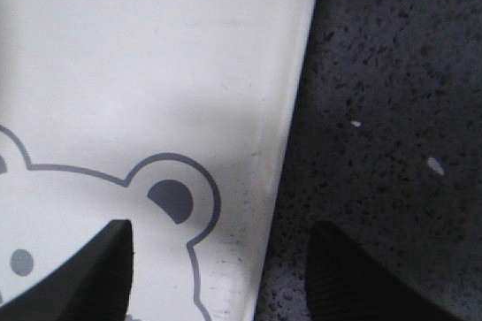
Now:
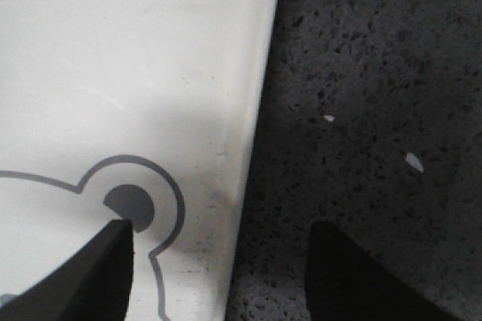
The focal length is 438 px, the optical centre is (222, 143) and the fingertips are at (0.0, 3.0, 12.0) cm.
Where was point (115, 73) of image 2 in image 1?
[162, 80]
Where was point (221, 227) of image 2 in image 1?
[254, 221]
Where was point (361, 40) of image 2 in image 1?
[387, 53]
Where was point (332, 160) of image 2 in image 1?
[358, 162]
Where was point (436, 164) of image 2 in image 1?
[456, 168]
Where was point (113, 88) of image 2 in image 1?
[160, 93]
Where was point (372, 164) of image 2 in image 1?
[396, 167]
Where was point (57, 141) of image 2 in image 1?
[108, 139]
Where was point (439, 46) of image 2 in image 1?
[459, 60]
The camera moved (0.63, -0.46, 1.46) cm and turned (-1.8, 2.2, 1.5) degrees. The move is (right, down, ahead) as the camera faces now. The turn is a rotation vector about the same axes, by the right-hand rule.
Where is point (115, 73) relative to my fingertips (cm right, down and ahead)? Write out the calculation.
Same point in image 1: (162, 80)
Lens distortion: small
Corrected for the turn = (162, 80) rotated by (1.8, -2.2, -1.5) degrees = (143, 67)
Shift in x = 143 - 115 = 28 px
Pixels from centre = 143 - 222 = -79 px
Depth = (focal length · move right - pixels from centre · move ahead) / shift = (438 · 0.63 - (-79) · 1.46) / 28 = (275.94 - (-115.34)) / 28 = 391.28 / 28 = 14.0 cm
Right of the camera = (x - centre x) · depth / focal length = (115 - 222) · 14.0 / 438 = -3.4 cm
Down from the camera = (y - centre y) · depth / focal length = (73 - 143) · 14.0 / 438 = -2.2 cm
From the fingertips = (right, down, depth) - fingertips = (-3.4, -2.2, 14.0) - (0.0, 3.0, 12.0) = (-3.4, -5.2, 2.0) cm
Between the fingers? no
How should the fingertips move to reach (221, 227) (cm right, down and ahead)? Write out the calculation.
Same point in image 1: (254, 221)
Lens distortion: small
Corrected for the turn = (254, 221) rotated by (1.8, -2.2, -1.5) degrees = (239, 206)
Shift in y = 206 - 227 = -21 px
Pixels from centre = 206 - 143 = 63 px
Depth = (focal length · move down - pixels from centre · move ahead) / shift = (438 · (-0.46) - 63 · 1.46) / (-21) = (-201.48 - 91.98) / (-21) = -293.46 / (-21) = 14.0 cm
Right of the camera = (x - centre x) · depth / focal length = (221 - 222) · 14.0 / 438 = 0.0 cm
Down from the camera = (y - centre y) · depth / focal length = (227 - 143) · 14.0 / 438 = 2.7 cm
From the fingertips = (right, down, depth) - fingertips = (0.0, 2.7, 14.0) - (0.0, 3.0, 12.0) = (0.0, -0.3, 2.0) cm
Between the fingers? no
